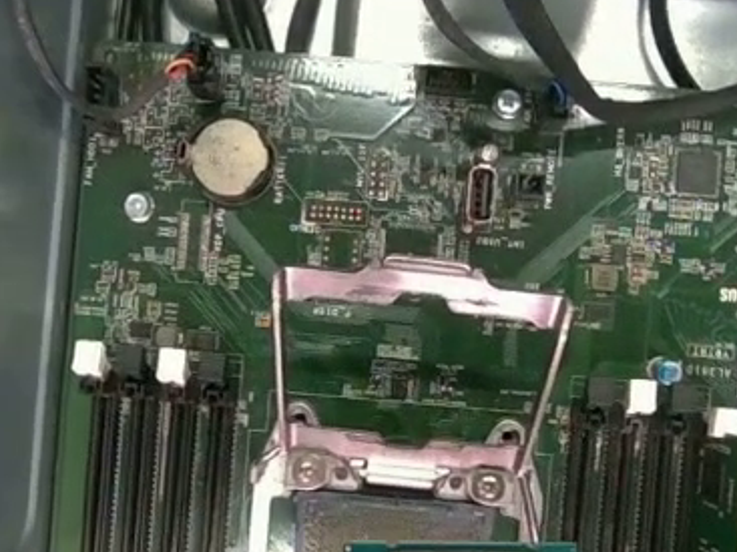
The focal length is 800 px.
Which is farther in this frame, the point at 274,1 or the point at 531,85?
the point at 274,1

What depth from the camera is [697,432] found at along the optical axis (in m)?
0.20

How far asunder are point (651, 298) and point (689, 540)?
0.211 feet

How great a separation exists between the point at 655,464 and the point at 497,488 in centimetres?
4.2

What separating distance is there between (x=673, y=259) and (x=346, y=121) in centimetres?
9.5

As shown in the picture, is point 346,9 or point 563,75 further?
point 346,9

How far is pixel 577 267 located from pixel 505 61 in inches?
2.43

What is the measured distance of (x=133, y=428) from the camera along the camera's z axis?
0.21 m

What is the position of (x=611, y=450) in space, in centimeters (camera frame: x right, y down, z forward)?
(6.4, 4.6, 20.2)

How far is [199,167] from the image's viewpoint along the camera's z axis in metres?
0.21

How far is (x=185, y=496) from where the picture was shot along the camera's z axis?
0.21m

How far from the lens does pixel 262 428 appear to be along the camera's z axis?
0.692 ft

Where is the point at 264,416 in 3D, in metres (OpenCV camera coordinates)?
(-0.028, 0.038, 0.211)

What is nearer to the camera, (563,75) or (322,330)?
(563,75)

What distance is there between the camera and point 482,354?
0.21 metres

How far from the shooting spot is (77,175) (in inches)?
8.60

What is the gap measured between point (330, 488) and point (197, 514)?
0.120 feet

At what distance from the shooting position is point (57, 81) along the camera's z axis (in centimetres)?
19.0

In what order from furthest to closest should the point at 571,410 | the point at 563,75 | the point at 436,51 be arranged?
the point at 436,51 > the point at 571,410 > the point at 563,75

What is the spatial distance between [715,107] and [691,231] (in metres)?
0.03

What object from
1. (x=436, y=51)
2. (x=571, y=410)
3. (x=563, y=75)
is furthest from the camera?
(x=436, y=51)

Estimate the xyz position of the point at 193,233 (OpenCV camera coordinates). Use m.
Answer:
(-0.046, -0.011, 0.216)

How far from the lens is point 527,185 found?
0.682 ft
